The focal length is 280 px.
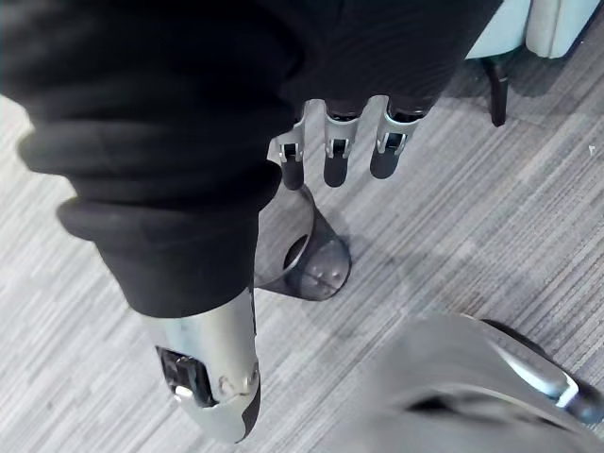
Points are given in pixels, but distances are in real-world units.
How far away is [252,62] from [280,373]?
63.3cm

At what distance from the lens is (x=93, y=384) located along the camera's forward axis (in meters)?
0.847

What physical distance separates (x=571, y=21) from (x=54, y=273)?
67.29 inches

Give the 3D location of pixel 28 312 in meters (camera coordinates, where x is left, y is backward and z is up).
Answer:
(1.126, -1.183, -0.316)

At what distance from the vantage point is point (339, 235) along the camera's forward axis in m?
0.660

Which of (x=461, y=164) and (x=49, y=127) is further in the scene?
(x=461, y=164)

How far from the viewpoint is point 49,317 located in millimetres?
1093

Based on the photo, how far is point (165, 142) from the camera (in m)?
0.080

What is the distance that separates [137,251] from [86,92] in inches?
2.14

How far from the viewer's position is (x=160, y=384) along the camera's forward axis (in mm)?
742

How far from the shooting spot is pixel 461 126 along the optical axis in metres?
0.620

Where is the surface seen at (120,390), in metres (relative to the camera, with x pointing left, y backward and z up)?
(0.493, -0.795, -0.427)

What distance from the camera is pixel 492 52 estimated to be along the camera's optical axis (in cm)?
47.8

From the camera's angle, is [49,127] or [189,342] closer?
[49,127]

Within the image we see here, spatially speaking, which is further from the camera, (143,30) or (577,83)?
(577,83)

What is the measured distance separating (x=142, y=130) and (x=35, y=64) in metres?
0.026

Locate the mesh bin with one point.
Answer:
[303,259]

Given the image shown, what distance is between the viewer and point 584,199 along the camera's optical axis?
1.579 ft
